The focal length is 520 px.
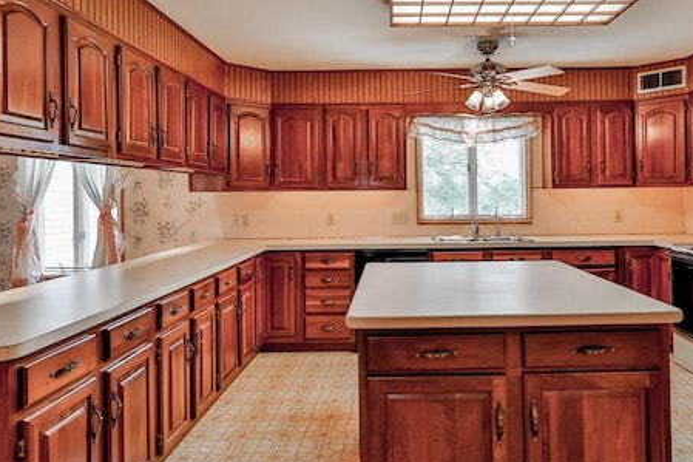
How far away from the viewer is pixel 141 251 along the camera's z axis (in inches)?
193

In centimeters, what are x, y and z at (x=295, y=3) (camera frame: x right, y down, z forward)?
(-30, -135, 304)

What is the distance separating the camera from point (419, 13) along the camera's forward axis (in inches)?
114

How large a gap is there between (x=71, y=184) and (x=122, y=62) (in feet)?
7.07

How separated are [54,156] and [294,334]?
2.56 meters

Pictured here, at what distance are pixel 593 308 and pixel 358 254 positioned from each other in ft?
9.15

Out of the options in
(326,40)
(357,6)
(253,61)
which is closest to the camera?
(357,6)

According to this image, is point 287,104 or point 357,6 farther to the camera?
point 287,104

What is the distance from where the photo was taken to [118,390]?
2276mm

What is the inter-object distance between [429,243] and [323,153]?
1305mm

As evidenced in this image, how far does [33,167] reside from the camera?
413 cm

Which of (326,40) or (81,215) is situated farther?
(81,215)

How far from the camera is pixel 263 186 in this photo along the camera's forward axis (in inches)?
188

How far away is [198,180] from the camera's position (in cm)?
474

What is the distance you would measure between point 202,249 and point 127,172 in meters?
1.06

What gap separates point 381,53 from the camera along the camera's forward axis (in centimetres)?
411

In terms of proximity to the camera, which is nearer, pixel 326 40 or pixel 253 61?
pixel 326 40

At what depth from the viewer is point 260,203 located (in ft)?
16.8

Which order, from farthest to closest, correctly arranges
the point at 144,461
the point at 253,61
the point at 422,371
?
the point at 253,61 → the point at 144,461 → the point at 422,371

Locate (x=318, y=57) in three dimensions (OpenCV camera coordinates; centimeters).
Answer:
(-22, -145, 430)

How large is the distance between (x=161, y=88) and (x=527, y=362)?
278cm

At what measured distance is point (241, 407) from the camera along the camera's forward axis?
3511mm

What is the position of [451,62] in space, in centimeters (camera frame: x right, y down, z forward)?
(92, -147, 437)
